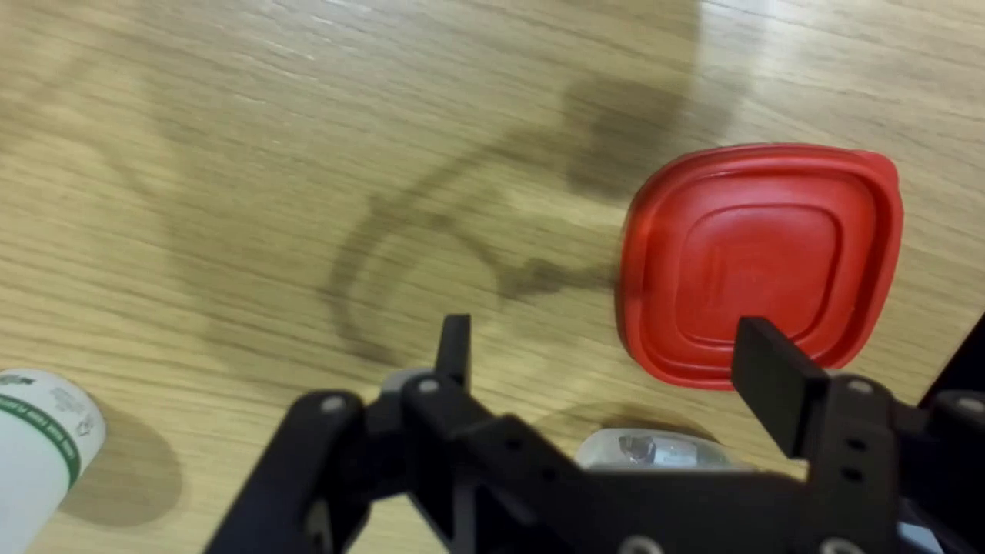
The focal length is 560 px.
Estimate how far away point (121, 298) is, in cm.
26.5
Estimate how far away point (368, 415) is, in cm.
11.6
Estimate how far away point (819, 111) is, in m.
0.222
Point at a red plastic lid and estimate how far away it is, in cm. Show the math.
Position in the image: (762, 262)
Edges: (619, 267), (895, 267)
Size in pixels = 895 - 619 = 276 px
True size ≈ 11.6 cm
Distance from the camera = focal length · true size / size in pixels = 560 · 11.6 / 276 = 23.5 cm
